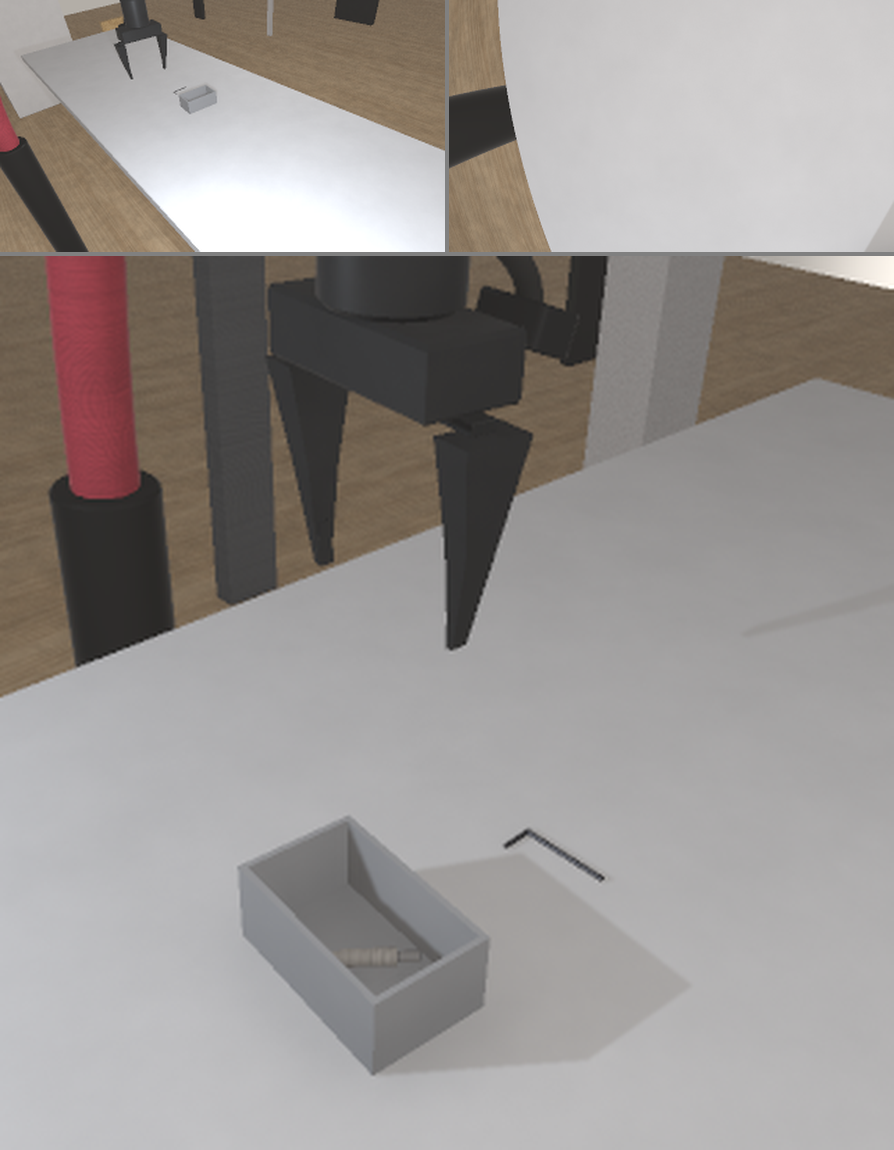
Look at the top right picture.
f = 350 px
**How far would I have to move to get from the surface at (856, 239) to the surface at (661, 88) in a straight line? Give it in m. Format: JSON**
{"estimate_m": 0.180}

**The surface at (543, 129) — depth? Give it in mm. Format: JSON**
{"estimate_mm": 279}

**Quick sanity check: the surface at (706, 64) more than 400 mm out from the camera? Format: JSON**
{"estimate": false}

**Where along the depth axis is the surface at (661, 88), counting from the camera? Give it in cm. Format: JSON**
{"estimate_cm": 24.2}

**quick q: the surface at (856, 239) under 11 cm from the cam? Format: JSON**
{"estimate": false}

